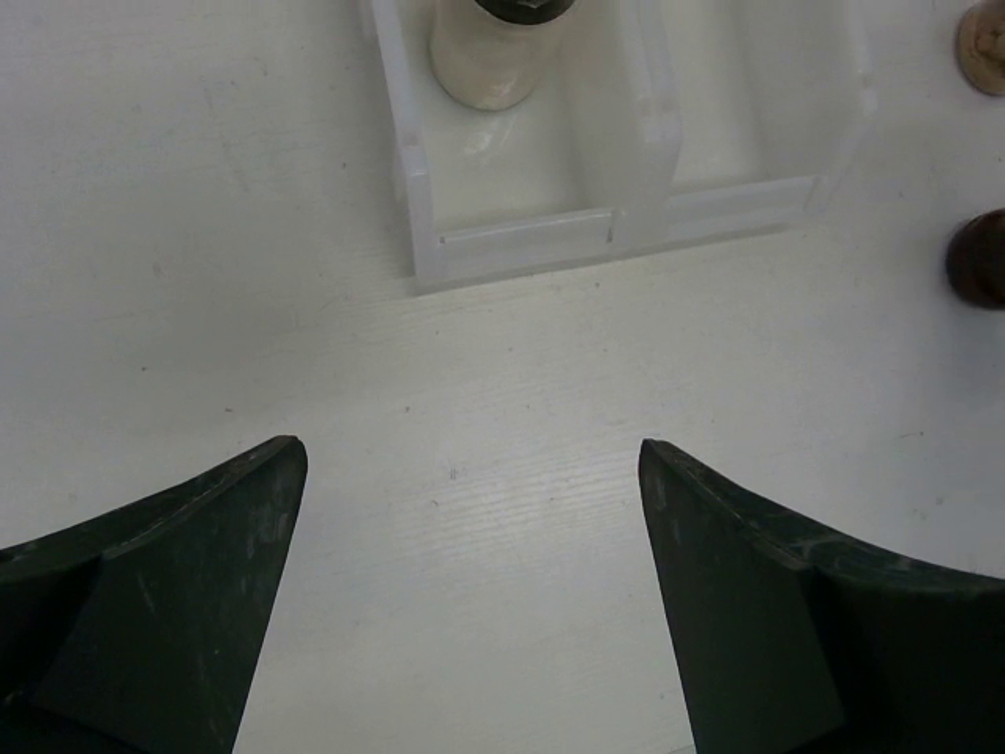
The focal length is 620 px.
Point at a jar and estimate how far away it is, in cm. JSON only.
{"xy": [493, 47], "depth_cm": 28.1}
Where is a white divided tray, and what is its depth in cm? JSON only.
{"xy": [665, 74], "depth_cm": 28.6}
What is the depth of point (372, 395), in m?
0.342
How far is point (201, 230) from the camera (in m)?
0.323
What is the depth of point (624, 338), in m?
0.368
